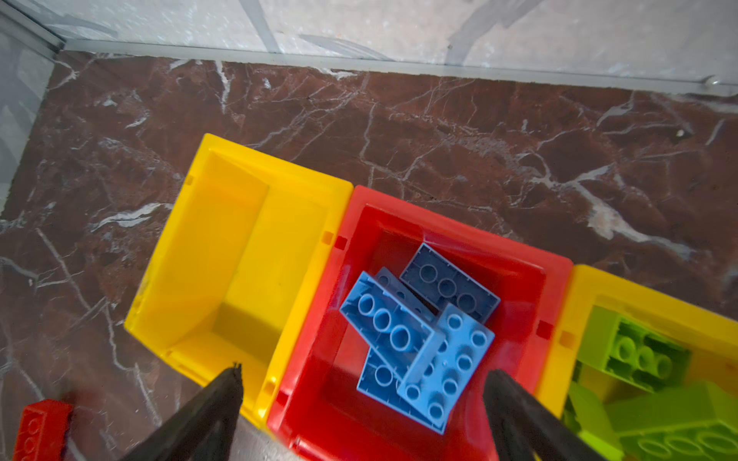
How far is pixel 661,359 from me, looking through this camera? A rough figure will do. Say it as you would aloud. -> six inches
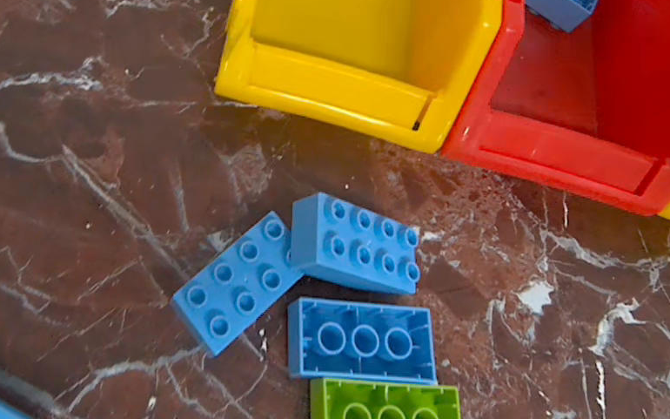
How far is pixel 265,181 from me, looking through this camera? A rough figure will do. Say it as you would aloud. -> twelve inches
